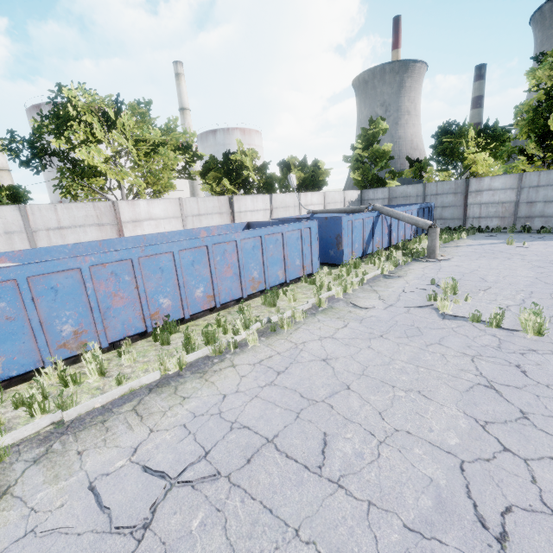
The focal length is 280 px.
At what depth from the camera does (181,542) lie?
8.52 ft

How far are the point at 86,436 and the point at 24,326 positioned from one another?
9.07 ft

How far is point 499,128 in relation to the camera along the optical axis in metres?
22.5

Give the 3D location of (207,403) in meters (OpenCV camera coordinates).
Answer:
(-1.10, 2.04, 4.43)

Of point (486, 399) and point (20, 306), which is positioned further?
point (20, 306)

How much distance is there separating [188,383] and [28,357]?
3233mm

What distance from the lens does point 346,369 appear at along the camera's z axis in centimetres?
503

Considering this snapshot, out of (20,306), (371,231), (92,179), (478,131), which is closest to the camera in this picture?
(20,306)

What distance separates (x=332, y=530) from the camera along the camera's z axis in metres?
2.59

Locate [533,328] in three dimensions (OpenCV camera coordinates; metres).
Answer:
(5.24, 1.07, 5.64)

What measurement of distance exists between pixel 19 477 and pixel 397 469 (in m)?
4.55

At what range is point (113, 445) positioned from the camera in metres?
3.77

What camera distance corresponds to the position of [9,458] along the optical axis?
12.1 ft

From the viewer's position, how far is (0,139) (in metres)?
13.0

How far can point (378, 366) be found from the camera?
16.5 feet

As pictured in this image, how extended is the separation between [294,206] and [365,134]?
12209 millimetres

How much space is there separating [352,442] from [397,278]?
788 cm

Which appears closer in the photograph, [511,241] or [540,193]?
[511,241]

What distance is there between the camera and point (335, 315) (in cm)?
741

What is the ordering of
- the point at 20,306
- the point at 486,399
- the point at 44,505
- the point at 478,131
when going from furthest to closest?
the point at 478,131, the point at 20,306, the point at 486,399, the point at 44,505

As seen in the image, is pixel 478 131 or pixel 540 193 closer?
pixel 540 193

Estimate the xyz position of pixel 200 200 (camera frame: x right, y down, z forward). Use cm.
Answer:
(-408, -412, 1491)

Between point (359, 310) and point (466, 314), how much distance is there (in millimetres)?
2491
